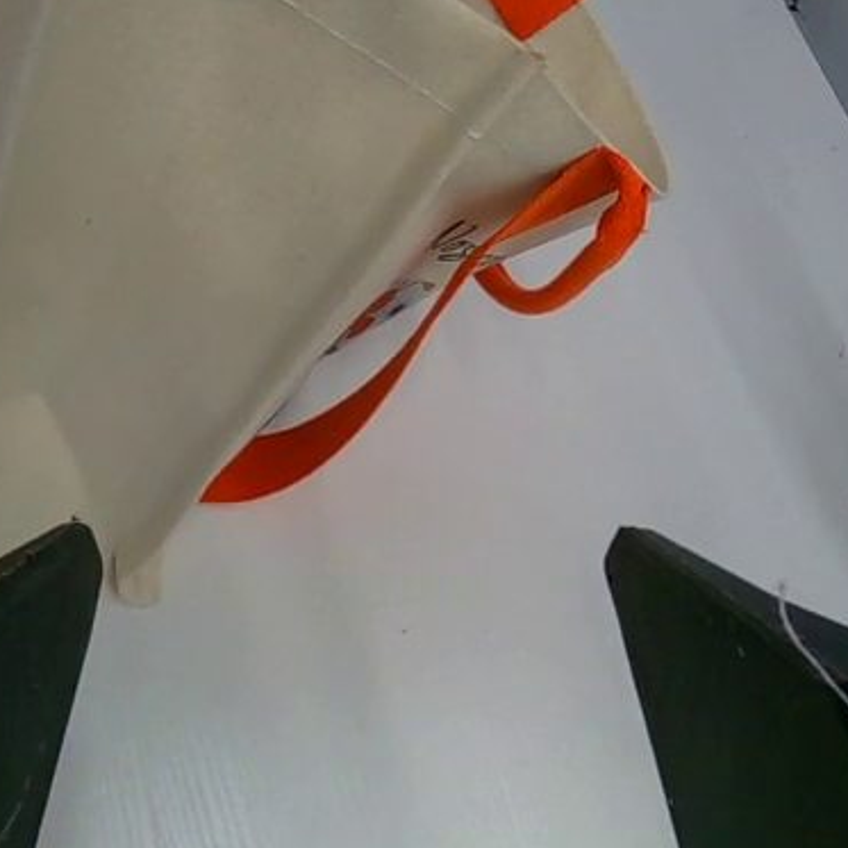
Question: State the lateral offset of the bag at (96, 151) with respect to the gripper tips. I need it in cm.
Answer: Left by 7.5 centimetres

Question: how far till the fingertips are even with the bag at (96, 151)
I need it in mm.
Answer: 136 millimetres

